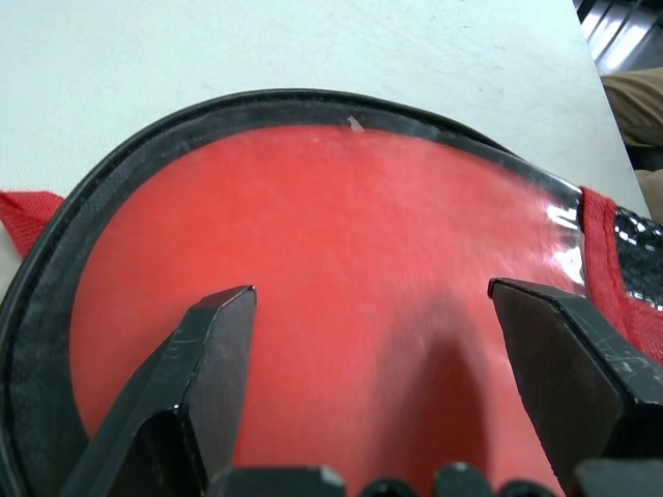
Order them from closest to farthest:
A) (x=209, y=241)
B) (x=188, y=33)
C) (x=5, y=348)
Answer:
(x=5, y=348) < (x=209, y=241) < (x=188, y=33)

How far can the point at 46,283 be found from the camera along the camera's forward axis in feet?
0.322

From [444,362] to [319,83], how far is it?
0.467 feet

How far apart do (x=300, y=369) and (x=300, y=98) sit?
10.4 cm

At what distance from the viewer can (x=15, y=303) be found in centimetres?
9.2

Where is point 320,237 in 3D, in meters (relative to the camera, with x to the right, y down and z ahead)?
(-0.003, -0.004, 0.127)

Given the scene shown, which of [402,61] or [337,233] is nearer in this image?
[337,233]

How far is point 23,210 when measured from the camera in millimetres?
117

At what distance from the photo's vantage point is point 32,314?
0.094 m

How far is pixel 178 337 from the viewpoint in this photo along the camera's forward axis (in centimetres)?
7.2

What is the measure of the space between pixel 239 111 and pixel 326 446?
0.115 meters

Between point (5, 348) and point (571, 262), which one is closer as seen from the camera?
point (5, 348)

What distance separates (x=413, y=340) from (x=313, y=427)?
35 mm

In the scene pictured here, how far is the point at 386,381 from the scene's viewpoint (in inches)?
4.06

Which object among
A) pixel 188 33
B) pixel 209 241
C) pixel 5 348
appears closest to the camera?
pixel 5 348

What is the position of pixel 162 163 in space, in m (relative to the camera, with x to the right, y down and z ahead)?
(-0.054, -0.028, 0.128)

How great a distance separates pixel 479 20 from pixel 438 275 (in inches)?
8.21

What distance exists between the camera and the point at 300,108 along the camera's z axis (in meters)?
0.155

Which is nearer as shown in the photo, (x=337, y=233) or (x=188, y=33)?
(x=337, y=233)

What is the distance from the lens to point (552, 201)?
151 millimetres

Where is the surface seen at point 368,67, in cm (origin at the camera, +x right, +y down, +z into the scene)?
(1.9, -9.3, 20.5)

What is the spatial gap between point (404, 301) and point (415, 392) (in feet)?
0.084

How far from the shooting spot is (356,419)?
9.7 centimetres
